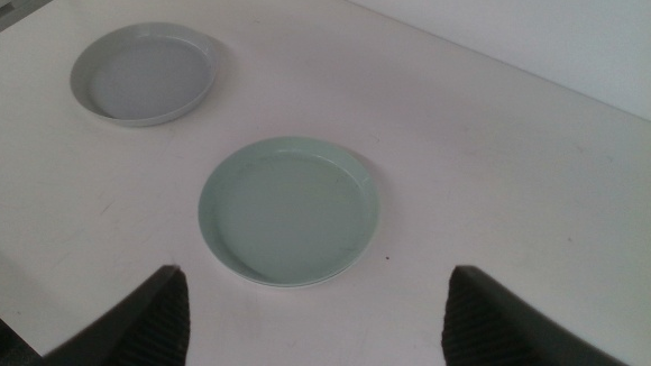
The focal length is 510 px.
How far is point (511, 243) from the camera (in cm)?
49.9
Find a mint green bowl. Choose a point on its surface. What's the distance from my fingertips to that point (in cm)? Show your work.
Where the fingertips would meet: pixel (315, 303), depth ≈ 11.9 cm
Mint green bowl: pixel (290, 202), depth ≈ 53.3 cm
Forward = object depth - fingertip depth = 53.3 - 11.9 = 41.4 cm
Right of the fingertips ≈ -0.1 cm
Down from the fingertips ≈ 0.6 cm
Straight-line distance = √(forward² + right² + down²) = √(41.4² + (-0.1)² + 0.6²) = 41.4 cm
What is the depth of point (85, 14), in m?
0.759
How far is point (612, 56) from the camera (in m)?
0.584
